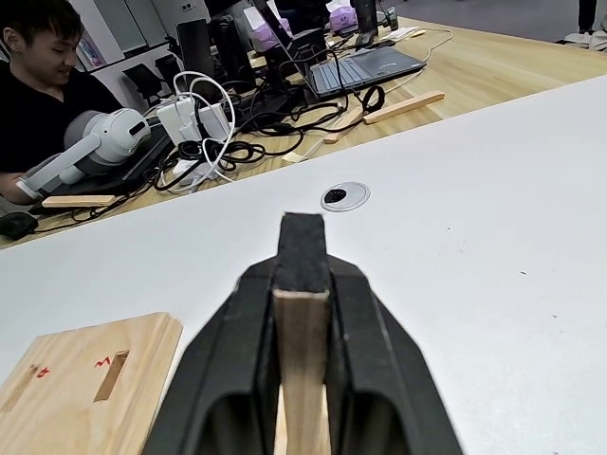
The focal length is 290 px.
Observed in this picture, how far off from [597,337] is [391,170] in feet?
0.800

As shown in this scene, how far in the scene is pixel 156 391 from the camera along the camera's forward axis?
0.202m

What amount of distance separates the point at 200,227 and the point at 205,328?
1.094 ft

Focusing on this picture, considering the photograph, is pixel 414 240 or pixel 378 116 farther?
pixel 378 116

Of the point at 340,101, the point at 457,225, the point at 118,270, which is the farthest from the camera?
the point at 340,101

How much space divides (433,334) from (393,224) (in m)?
0.118

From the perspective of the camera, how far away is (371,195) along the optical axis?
1.051ft

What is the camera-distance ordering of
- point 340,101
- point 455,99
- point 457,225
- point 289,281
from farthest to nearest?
point 340,101 > point 455,99 > point 457,225 > point 289,281

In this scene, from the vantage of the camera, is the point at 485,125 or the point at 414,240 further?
the point at 485,125

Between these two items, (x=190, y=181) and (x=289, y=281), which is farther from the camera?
(x=190, y=181)

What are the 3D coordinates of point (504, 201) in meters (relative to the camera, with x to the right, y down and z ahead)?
(0.177, -0.038, 0.255)

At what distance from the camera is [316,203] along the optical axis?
0.341 meters

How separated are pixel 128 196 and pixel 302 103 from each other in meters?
0.437

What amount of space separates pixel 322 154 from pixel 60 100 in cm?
86.1

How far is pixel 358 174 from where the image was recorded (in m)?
0.359

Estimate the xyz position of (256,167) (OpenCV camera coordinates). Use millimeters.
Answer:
(-79, -131, 490)

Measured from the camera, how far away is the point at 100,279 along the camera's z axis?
0.351 m

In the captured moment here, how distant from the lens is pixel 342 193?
0.337 meters

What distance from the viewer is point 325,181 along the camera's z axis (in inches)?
14.56

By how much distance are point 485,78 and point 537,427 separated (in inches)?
21.67

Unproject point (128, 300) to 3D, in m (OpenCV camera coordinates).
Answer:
(-0.184, 0.059, 0.305)

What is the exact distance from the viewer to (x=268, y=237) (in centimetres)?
31.7

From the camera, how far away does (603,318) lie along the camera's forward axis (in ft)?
0.535
